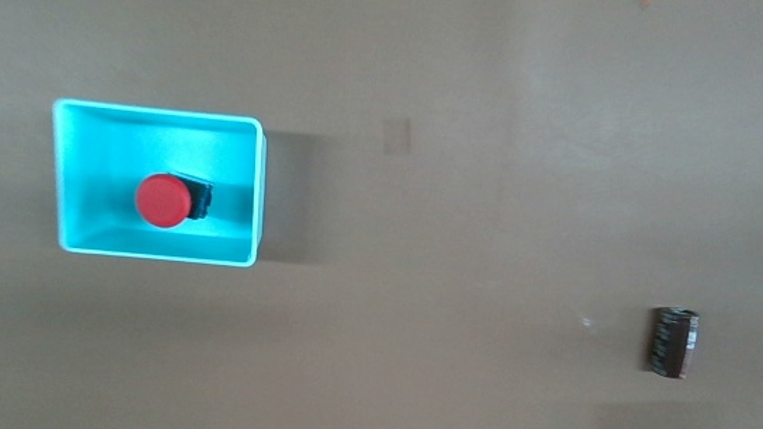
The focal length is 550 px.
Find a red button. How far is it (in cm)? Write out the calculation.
Position in the image: (163, 196)
Opposite edges: (136, 201), (191, 201)
Size in the image = 191 − 136 = 55 px
True size ≈ 3.8 cm
Distance from the camera = focal length × true size / size in the image = 550 × 3.8 / 55 = 38.0 cm
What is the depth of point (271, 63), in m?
0.44
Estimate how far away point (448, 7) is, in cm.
43.4
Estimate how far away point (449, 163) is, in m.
0.47
